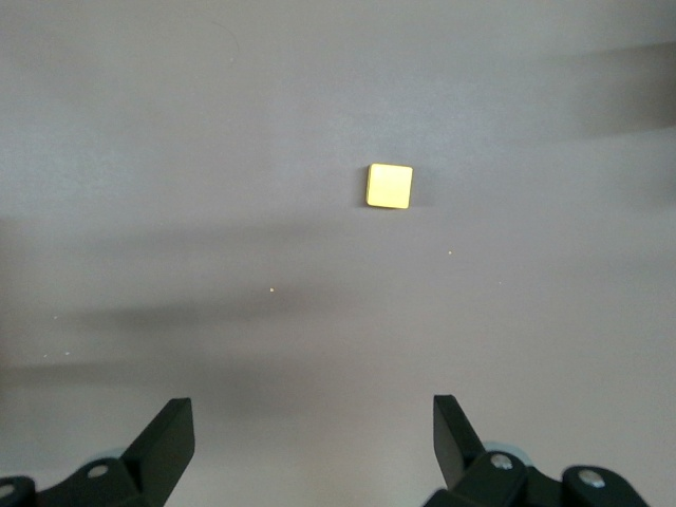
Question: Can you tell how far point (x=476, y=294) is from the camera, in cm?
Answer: 56.0 centimeters

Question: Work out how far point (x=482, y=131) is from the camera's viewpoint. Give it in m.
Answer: 0.519 meters

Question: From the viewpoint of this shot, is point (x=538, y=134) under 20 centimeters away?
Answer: No

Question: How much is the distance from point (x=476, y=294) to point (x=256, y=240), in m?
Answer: 0.309 meters

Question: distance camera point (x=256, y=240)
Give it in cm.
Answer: 55.0 centimeters

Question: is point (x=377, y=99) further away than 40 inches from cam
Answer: No

